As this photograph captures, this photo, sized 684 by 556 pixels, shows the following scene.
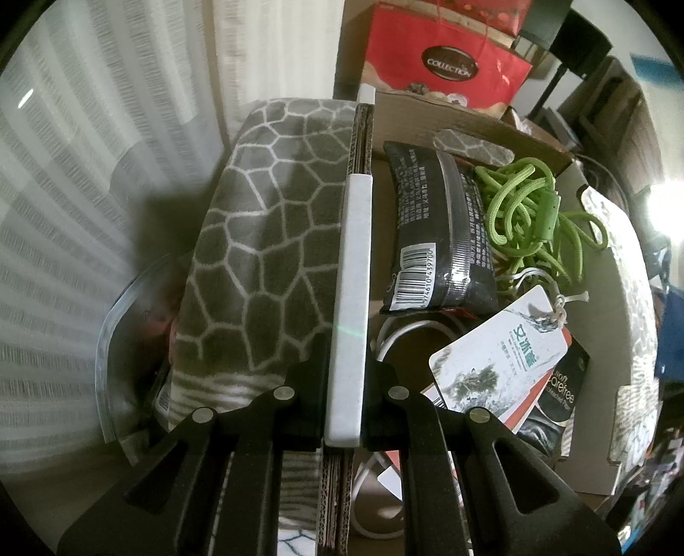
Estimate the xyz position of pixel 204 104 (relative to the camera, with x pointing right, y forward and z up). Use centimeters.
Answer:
(-13.0, 19.0, 16.4)

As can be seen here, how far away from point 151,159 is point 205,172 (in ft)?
0.23

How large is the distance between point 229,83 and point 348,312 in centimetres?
28.0

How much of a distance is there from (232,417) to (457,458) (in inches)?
2.73

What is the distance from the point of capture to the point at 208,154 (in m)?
0.24

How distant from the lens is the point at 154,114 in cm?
16.7

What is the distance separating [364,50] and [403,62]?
0.08 meters

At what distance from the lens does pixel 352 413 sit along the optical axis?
68 mm

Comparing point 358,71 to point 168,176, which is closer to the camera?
point 168,176

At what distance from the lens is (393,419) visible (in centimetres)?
6.9

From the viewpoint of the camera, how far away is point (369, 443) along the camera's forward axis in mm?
65

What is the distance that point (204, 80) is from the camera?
16.9 cm

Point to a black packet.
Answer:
(436,231)

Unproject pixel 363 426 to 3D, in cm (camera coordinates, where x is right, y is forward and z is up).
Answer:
(0.7, 6.9, -4.5)

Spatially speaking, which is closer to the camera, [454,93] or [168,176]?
[168,176]

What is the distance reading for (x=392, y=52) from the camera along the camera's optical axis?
341 mm

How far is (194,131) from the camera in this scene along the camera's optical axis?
20.6 cm
